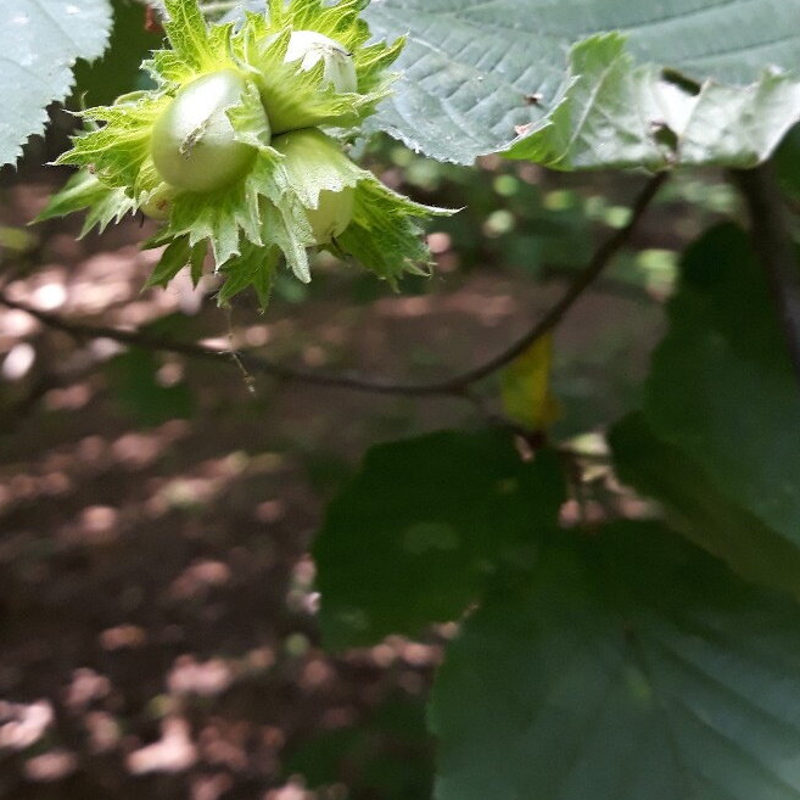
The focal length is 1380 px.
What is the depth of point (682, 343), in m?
0.233
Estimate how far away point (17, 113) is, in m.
0.168
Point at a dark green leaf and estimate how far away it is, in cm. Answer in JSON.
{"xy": [710, 513], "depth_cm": 24.7}
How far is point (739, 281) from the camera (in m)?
0.237
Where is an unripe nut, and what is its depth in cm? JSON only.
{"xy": [203, 135], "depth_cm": 15.1}
